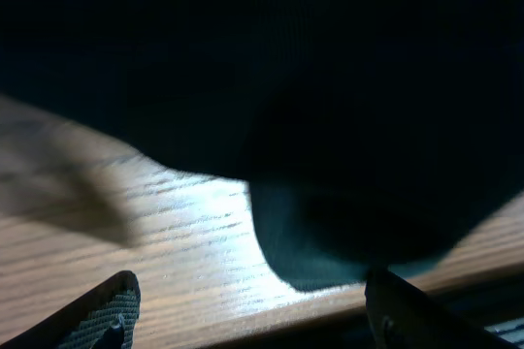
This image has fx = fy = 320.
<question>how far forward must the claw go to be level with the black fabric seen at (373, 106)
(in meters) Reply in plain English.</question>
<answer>The black fabric seen at (373, 106) is 0.013 meters ahead.</answer>
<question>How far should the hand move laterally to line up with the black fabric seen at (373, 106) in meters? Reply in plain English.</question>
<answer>Roughly 0.033 meters right for the black fabric seen at (373, 106).</answer>
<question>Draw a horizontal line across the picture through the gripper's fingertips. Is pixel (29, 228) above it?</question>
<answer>Yes.</answer>
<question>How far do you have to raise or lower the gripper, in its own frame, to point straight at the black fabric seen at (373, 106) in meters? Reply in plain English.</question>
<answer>A correction of 0.052 meters up.</answer>
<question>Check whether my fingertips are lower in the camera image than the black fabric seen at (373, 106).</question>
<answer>Yes.</answer>
